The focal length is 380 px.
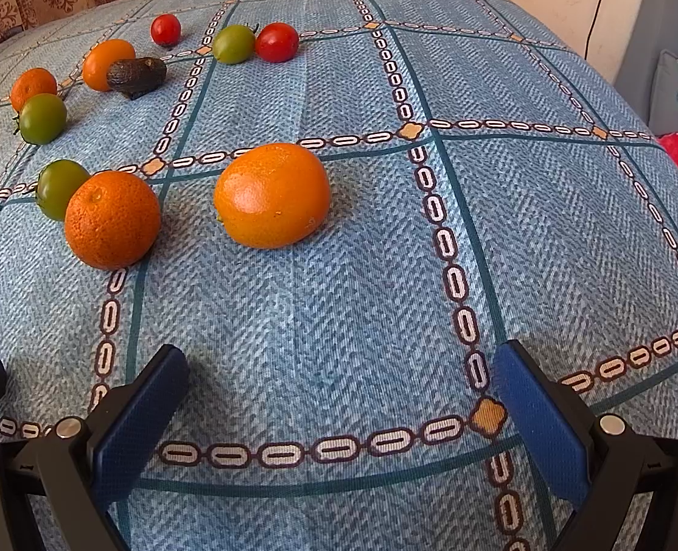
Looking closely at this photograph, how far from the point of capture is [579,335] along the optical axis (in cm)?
11.0

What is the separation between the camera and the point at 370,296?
0.124m

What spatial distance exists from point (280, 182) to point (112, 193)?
2.40 inches

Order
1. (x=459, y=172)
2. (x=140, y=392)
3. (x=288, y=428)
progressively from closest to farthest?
(x=140, y=392) < (x=288, y=428) < (x=459, y=172)

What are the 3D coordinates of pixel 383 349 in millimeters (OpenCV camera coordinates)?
(14, 23, 115)

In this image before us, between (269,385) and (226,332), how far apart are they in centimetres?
2.4

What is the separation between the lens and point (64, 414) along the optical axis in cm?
9.8

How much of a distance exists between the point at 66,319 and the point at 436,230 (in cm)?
14.7

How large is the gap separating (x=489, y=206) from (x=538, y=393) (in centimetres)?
8.2

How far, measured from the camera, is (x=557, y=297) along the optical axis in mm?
118

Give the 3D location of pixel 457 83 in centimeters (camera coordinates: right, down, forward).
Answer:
(7.0, -11.0, 19.0)

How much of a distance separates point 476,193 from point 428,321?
2.33 inches

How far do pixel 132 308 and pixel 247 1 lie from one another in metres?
0.323

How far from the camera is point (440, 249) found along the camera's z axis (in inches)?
5.20

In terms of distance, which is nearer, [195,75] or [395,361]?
[395,361]

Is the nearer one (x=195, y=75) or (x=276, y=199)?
(x=276, y=199)

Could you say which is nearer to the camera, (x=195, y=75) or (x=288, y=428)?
(x=288, y=428)

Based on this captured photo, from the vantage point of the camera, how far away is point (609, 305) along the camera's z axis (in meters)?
0.114

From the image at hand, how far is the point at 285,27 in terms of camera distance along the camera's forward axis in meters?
0.198

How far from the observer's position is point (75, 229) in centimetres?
10.9

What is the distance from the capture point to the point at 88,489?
0.164 ft

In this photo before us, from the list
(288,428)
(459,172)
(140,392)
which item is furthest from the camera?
(459,172)

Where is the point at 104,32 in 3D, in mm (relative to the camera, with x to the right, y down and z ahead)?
(-239, -238, 265)
